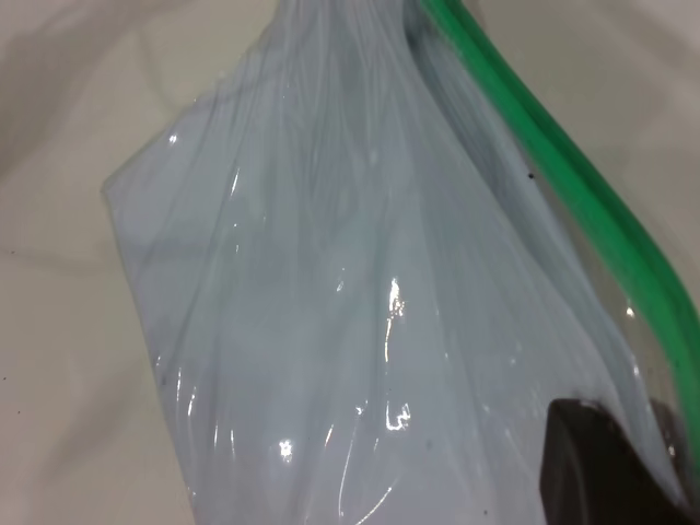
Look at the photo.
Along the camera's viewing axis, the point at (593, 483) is 9.5 centimeters out.
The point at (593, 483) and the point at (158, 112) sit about 32.4 centimeters from each other.
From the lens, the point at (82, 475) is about 31.6 centimeters away.
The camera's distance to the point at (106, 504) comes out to 30.3 centimeters.
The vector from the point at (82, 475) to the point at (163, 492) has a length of 5.4 centimeters.
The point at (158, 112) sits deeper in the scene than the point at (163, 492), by 7.7 centimeters.
